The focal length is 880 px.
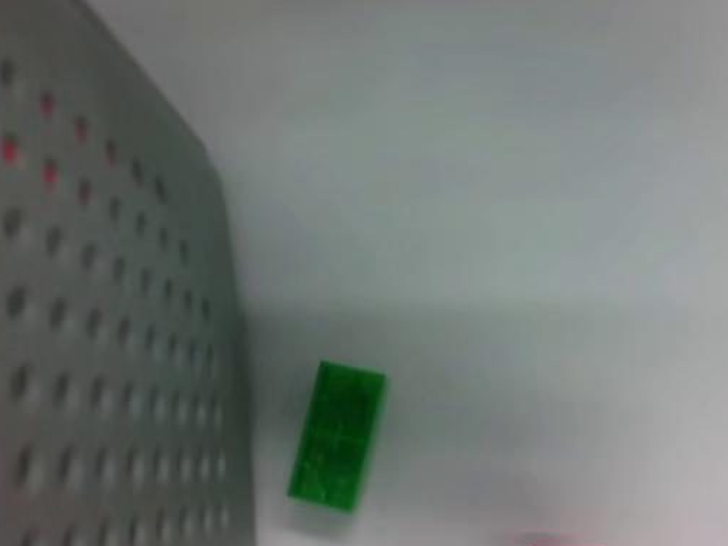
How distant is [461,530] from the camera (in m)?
0.202

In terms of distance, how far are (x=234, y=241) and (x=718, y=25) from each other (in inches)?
5.05

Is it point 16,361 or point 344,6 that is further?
point 344,6

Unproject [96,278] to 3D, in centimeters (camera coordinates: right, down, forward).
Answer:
(-4.0, 0.1, 13.1)

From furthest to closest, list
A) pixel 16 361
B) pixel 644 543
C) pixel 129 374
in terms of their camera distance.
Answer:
1. pixel 644 543
2. pixel 129 374
3. pixel 16 361

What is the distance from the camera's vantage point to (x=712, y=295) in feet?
0.662

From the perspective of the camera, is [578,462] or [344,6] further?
[344,6]

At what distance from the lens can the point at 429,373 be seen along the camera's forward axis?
8.21 inches

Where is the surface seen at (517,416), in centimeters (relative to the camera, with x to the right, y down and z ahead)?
(3.5, 3.3, 20.4)

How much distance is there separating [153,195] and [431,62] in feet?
0.296

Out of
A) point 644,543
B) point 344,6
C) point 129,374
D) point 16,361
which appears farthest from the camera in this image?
point 344,6

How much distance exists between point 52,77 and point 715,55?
155 mm

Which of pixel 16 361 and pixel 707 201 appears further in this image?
pixel 707 201

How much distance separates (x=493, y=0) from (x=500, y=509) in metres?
0.124

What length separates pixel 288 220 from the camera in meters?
0.220

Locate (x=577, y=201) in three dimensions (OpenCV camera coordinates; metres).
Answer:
(0.051, -0.017, 0.210)

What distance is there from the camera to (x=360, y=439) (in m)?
0.198

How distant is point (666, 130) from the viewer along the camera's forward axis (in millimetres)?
209

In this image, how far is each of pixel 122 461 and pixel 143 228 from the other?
4.1 cm

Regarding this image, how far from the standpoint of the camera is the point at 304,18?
22.8cm

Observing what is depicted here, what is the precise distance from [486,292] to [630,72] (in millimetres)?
64

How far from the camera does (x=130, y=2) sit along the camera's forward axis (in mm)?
237

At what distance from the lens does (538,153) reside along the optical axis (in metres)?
0.213
